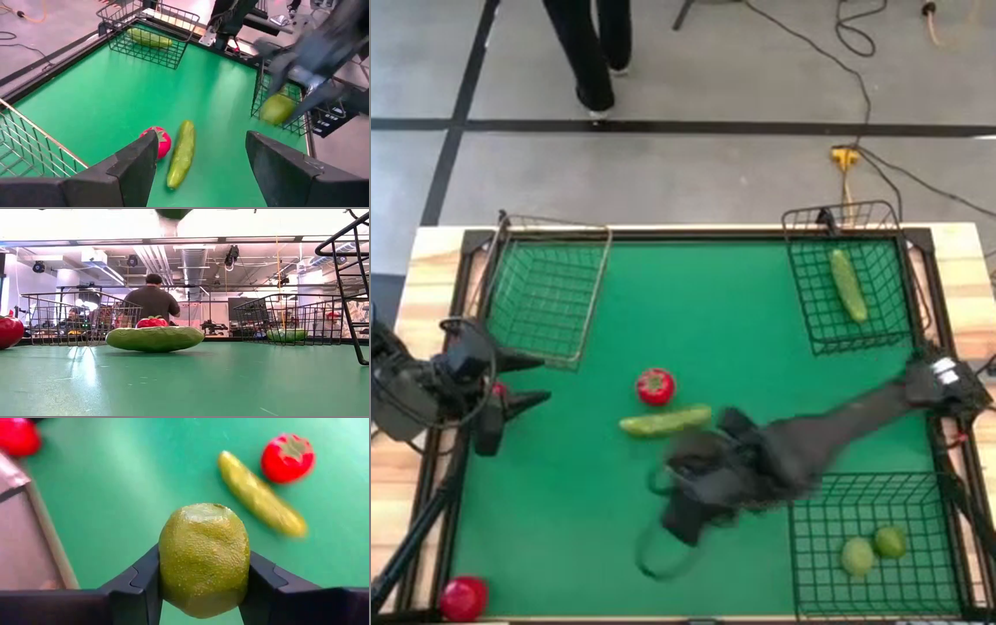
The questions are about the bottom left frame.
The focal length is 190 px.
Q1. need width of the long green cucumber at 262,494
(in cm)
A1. 4.3 centimeters

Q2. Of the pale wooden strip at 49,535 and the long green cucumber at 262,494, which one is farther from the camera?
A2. the pale wooden strip

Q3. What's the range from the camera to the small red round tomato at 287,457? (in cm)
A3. 25.1 centimeters

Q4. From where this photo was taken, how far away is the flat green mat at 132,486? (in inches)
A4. 13.0 inches

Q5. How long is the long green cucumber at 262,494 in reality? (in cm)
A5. 16.5 centimeters

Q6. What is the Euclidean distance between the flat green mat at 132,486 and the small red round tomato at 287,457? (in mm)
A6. 243 millimeters

